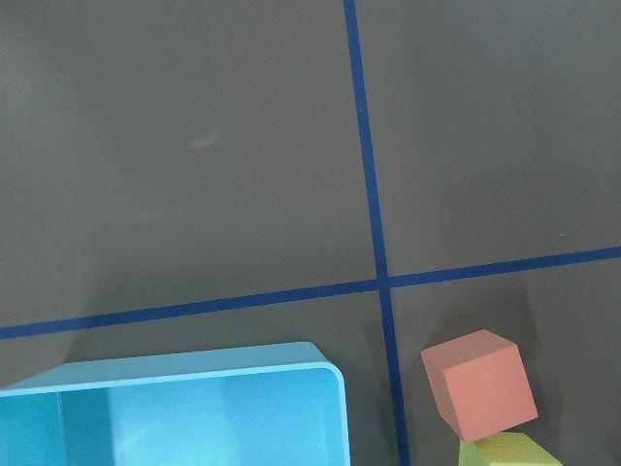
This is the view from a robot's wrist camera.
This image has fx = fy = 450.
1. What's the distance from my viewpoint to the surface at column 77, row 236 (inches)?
15.4 inches.
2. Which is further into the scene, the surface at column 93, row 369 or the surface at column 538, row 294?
The surface at column 538, row 294.
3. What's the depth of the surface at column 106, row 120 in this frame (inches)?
15.4 inches.
